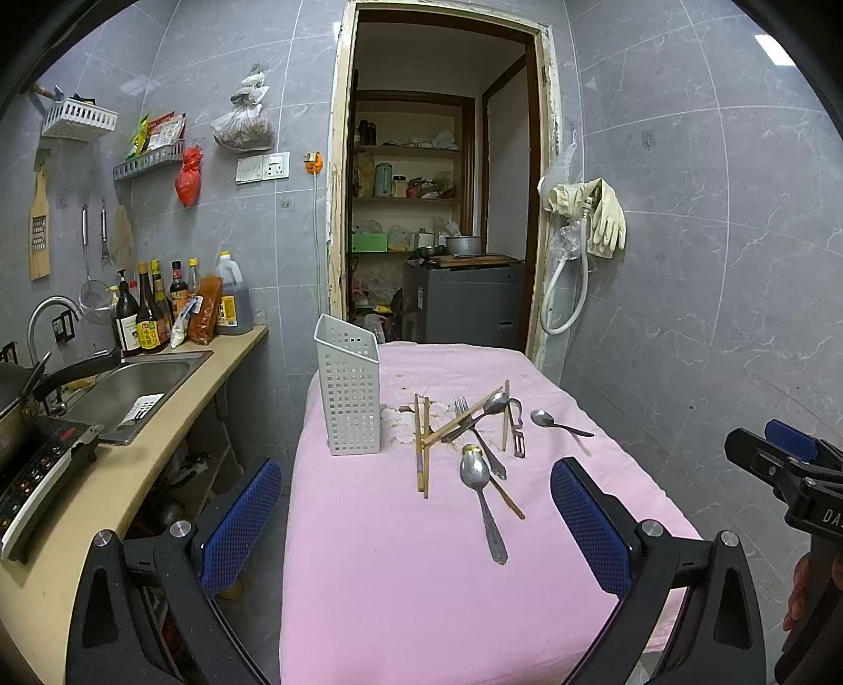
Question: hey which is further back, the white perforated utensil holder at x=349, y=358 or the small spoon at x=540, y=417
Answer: The small spoon

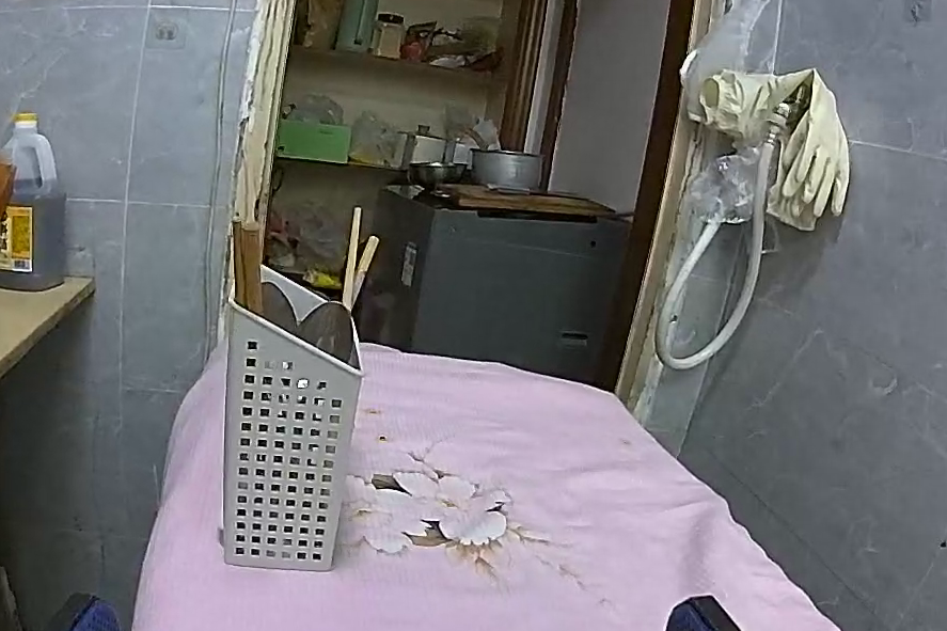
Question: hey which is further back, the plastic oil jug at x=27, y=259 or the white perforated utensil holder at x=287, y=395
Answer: The plastic oil jug

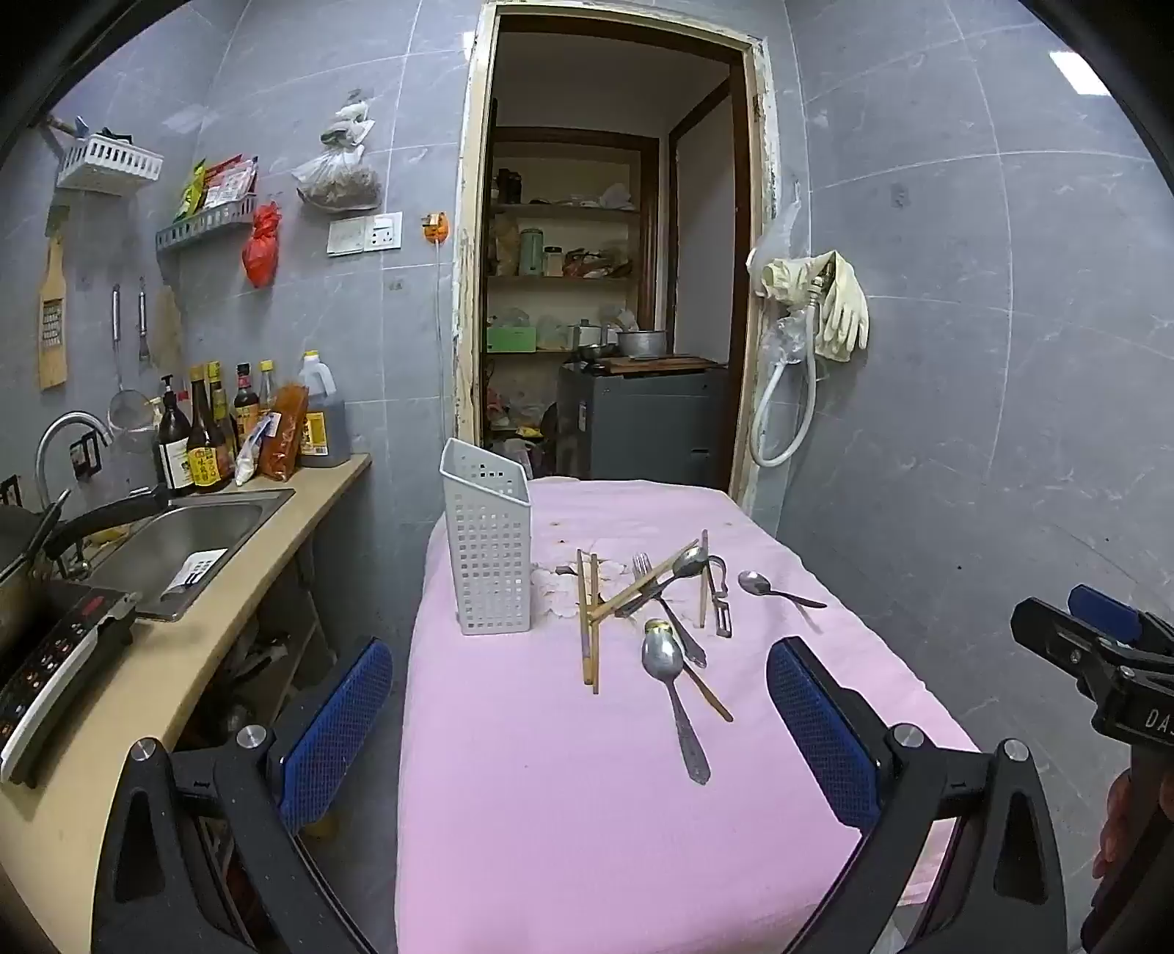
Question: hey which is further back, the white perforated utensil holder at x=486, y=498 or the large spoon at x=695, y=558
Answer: The large spoon

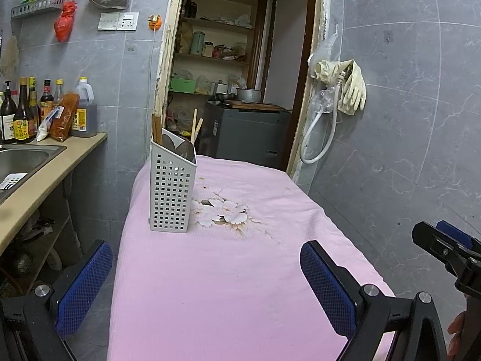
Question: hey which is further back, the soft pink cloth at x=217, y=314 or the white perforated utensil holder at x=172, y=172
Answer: The white perforated utensil holder

